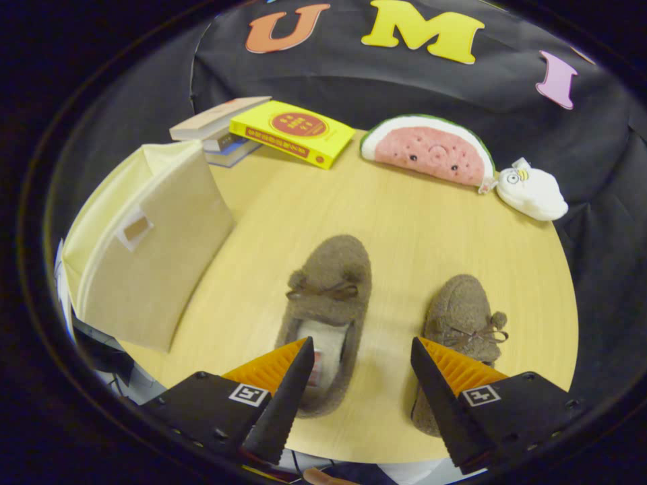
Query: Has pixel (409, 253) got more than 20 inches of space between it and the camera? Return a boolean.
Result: False
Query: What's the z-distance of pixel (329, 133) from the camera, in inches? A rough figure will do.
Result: Around 17 inches.
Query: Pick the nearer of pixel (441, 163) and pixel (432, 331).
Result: Pixel (432, 331).
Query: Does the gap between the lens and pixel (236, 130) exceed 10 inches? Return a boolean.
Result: True
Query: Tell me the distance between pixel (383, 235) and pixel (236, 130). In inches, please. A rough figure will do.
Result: Around 16 inches.
